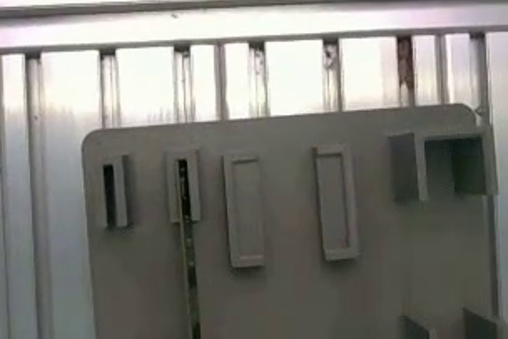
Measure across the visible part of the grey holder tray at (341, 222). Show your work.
True size: about 20.8 cm
Edges: (98, 338), (494, 307)
Size in pixels = sqrt((494 - 98)^2 + (338 - 307)^2) = 397 px
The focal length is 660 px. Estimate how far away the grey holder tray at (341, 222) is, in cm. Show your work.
Depth = focal length * true size / size in pixels = 660 * 20.8 / 397 = 34.6 cm
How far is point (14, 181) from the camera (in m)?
0.35
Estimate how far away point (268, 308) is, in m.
0.34
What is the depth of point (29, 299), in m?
0.35
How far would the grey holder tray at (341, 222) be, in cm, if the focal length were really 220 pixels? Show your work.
Depth = focal length * true size / size in pixels = 220 * 20.8 / 397 = 11.5 cm
